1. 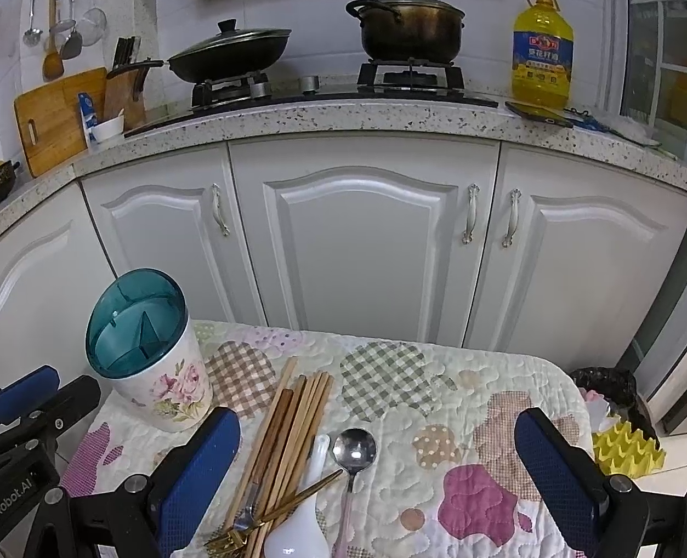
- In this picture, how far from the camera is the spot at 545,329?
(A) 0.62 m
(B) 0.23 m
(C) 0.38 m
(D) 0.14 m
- A
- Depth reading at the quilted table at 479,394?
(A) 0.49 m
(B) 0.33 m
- B
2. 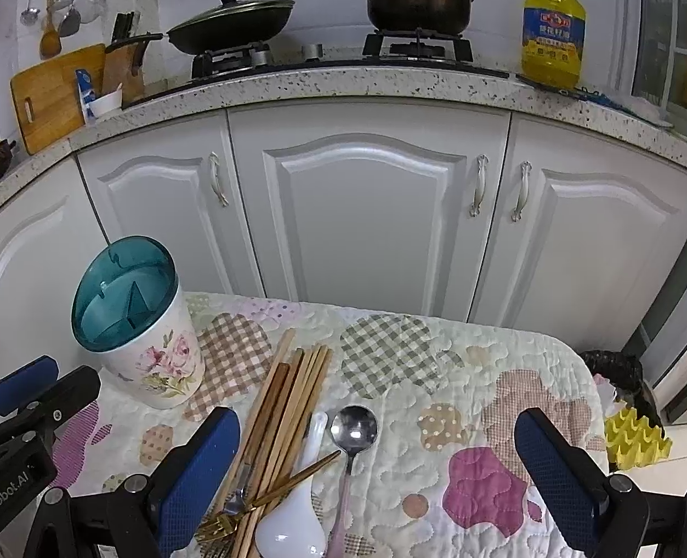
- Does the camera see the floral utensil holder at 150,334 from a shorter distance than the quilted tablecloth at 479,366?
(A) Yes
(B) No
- A
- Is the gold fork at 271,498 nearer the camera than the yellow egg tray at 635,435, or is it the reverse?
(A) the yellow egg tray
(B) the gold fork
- B
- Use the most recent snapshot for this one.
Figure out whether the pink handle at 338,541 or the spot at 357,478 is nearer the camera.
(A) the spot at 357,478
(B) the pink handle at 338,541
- B
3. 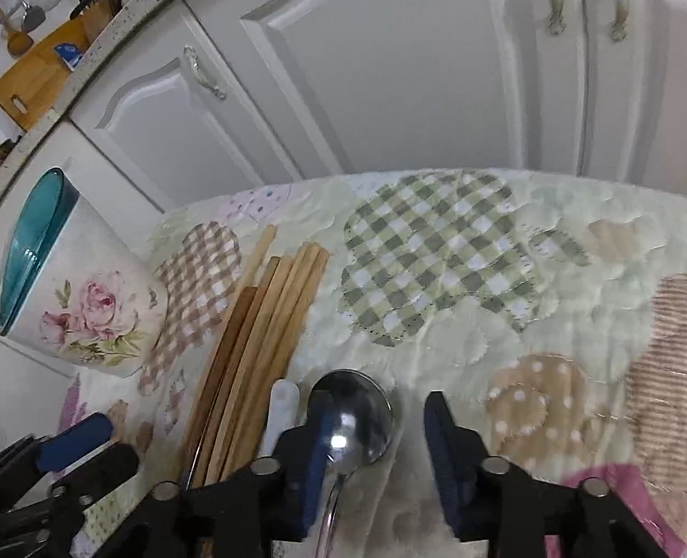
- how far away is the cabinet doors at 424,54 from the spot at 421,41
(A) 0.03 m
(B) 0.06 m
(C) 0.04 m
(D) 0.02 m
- D
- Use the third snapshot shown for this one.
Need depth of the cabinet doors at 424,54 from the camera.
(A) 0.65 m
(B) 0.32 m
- B
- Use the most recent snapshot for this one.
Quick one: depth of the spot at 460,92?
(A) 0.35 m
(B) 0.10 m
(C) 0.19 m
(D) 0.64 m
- A
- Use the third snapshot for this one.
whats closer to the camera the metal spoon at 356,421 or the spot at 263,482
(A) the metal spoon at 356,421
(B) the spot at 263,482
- B
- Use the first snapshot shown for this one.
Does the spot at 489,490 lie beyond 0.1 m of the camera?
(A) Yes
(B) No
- A
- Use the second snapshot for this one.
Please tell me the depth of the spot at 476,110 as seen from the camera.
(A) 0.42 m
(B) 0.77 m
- A
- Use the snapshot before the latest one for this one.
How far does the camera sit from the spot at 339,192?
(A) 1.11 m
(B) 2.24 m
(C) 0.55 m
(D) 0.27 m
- C
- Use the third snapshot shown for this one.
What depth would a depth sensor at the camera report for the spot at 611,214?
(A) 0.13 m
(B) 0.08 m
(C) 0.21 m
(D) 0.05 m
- A
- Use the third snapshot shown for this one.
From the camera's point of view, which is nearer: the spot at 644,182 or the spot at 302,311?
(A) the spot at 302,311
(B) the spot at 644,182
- A
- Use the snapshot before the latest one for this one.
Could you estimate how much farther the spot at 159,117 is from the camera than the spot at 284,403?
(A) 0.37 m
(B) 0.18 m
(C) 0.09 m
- B
